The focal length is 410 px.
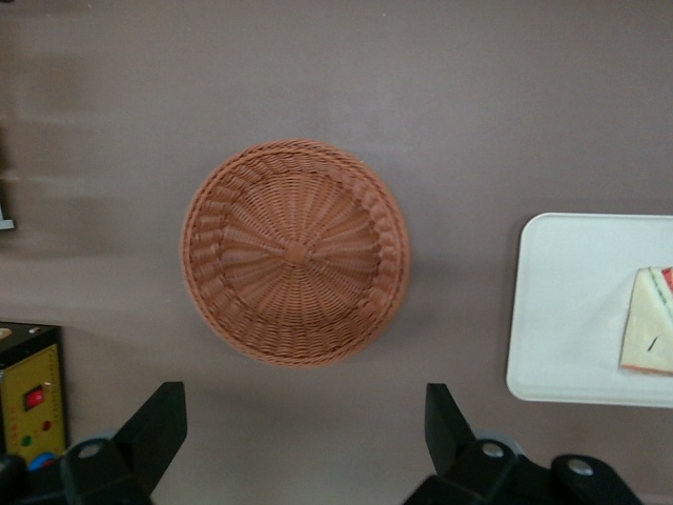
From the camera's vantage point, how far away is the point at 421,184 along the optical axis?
538 millimetres

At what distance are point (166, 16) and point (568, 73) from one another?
0.52m

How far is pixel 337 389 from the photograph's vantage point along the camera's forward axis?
23.57 inches

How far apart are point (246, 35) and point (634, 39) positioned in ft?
1.57

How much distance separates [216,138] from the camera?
0.55 meters

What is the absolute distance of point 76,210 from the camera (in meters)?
0.58

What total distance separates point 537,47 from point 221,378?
2.029 feet

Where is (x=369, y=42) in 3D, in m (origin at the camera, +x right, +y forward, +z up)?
(0.038, 0.512, 0.272)

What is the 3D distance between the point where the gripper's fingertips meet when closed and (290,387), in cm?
46.5

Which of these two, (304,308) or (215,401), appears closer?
(304,308)

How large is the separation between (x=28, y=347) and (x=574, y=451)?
782 millimetres

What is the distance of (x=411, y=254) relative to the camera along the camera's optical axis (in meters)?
0.56

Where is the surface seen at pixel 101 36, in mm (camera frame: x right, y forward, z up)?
(-314, 534, 292)

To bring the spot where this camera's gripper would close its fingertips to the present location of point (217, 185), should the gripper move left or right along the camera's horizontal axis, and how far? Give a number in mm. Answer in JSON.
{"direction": "left", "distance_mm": 140}

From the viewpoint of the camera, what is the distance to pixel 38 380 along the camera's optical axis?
568mm

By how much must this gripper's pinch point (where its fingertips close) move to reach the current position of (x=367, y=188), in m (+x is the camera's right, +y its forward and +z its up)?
(0.046, 0.333, 0.136)

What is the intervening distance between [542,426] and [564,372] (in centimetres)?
8.7

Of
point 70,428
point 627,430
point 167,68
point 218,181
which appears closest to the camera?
point 218,181

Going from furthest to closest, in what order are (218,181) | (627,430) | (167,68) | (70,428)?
(70,428)
(627,430)
(167,68)
(218,181)

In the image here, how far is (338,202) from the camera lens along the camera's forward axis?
53.6 centimetres

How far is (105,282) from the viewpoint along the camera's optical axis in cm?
59.5

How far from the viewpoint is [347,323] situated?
0.55 m

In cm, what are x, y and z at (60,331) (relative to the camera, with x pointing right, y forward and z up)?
(-42.2, 61.2, -11.2)

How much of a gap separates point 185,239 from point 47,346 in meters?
0.28

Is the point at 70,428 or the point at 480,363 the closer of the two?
the point at 480,363

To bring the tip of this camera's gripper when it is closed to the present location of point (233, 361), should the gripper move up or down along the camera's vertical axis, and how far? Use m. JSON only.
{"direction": "down", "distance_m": 0.101}

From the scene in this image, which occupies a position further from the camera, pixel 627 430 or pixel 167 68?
pixel 627 430
